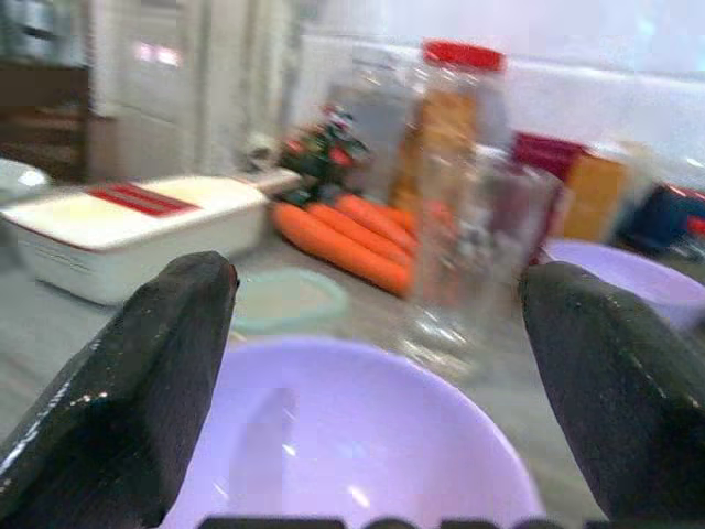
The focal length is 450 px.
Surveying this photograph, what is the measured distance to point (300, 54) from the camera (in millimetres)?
791

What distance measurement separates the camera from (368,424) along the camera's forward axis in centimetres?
19.3

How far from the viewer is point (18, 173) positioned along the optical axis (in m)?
0.41

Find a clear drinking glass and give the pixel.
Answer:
[474, 259]

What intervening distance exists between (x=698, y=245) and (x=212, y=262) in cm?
50.1

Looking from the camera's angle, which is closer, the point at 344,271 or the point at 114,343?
the point at 114,343

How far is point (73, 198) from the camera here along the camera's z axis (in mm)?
345

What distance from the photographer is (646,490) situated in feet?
0.20

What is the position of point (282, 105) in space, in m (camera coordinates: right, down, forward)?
(-0.123, -0.281, 0.814)

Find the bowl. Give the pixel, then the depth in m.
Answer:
[353, 442], 0.191 m

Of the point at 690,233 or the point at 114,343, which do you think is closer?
the point at 114,343

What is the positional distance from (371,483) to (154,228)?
9.14 inches

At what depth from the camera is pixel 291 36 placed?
0.79m

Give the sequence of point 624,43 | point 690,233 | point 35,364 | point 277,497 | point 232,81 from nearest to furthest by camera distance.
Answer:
point 277,497 < point 35,364 < point 690,233 < point 624,43 < point 232,81

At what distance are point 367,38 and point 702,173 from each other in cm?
49.2

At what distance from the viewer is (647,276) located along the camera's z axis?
0.42 metres

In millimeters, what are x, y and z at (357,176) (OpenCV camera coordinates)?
(9, -111, 601)

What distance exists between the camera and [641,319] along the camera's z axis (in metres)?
0.07

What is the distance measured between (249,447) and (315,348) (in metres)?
0.05
